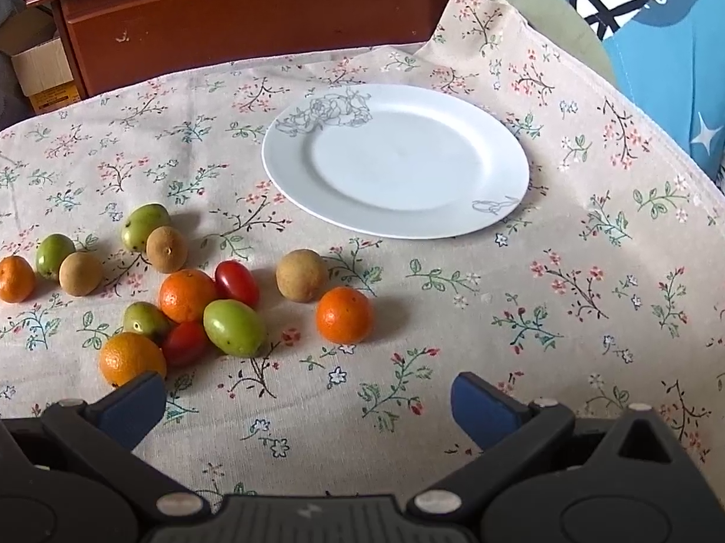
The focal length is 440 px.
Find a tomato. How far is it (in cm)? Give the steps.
Position in the image: (236, 282)
Edges: (214, 274), (259, 289)
Size in the image = √((259 − 214)² + (289 − 274)²) = 47 px
Physical size ≈ 2.7 cm
Distance from the camera = focal length × physical size / size in the image = 440 × 2.7 / 47 = 25.3 cm
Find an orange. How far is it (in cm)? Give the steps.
Position in the image: (344, 314)
Edges: (315, 315), (374, 315)
Size in the image = 374 − 315 = 59 px
Physical size ≈ 3.0 cm
Distance from the camera = focal length × physical size / size in the image = 440 × 3.0 / 59 = 22.4 cm
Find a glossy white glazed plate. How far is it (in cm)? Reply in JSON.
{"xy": [397, 160], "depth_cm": 32.8}
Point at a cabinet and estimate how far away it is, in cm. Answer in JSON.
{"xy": [255, 7], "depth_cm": 39.4}
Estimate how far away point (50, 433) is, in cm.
7.2
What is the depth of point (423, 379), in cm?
21.4
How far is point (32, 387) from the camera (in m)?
0.218
